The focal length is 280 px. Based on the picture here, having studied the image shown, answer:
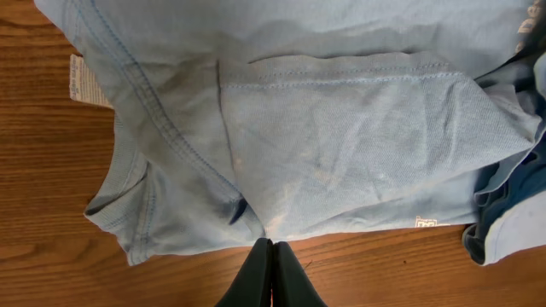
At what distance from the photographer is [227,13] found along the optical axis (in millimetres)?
150

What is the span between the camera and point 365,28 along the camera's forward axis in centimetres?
16.2

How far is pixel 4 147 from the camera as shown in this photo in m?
0.170

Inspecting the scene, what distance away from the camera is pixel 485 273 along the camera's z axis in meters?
0.289

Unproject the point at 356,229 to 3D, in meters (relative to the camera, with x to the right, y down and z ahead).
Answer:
(0.065, 0.060, 0.221)

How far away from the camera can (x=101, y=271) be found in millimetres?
227

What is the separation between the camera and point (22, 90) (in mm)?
156

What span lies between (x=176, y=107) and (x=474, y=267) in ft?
1.062

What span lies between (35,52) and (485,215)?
1.060ft

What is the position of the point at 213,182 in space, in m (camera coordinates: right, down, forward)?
(-0.039, 0.018, 0.177)

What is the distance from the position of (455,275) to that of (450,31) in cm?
24.6

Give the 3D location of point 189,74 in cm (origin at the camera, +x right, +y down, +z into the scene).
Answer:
(-4.8, -4.5, 15.6)

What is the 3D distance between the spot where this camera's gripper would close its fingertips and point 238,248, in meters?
0.148

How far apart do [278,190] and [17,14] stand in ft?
0.542

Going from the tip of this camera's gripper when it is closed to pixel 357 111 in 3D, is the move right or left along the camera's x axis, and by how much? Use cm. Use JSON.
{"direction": "right", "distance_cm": 4.6}

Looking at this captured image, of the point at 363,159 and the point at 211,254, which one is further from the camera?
the point at 211,254

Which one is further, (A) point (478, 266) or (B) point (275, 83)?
(A) point (478, 266)

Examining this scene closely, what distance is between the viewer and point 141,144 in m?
0.169

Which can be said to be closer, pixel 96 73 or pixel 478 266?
pixel 96 73

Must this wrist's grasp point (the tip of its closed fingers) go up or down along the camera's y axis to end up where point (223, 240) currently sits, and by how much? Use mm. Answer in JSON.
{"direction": "down", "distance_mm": 31}

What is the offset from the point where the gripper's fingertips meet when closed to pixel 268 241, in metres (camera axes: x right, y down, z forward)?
(-0.001, -0.005, -0.005)

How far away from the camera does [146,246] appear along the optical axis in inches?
8.15

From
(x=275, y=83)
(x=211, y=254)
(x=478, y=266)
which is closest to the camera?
(x=275, y=83)

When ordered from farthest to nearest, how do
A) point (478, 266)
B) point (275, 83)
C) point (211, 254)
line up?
point (478, 266)
point (211, 254)
point (275, 83)

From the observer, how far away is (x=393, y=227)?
0.228m

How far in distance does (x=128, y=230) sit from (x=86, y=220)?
3.0cm

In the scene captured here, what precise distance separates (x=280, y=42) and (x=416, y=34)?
0.274ft
